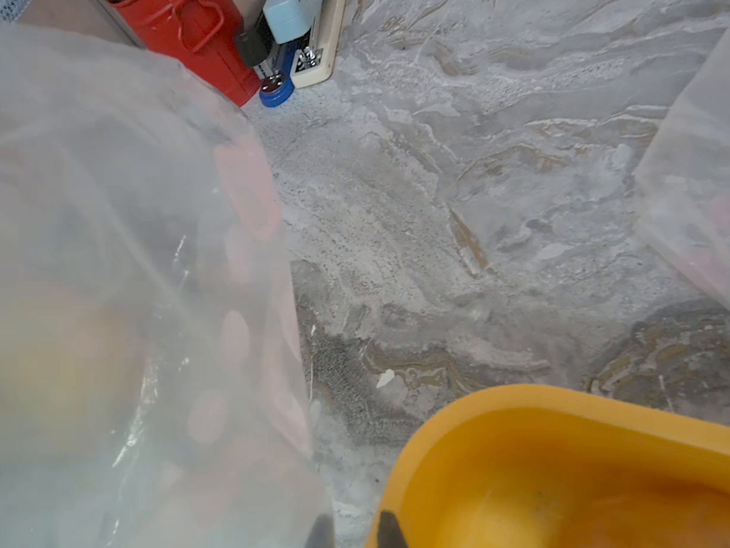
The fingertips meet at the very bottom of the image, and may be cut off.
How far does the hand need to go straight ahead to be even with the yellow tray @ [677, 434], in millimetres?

28 mm

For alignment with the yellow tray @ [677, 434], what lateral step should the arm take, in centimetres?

right by 9 cm

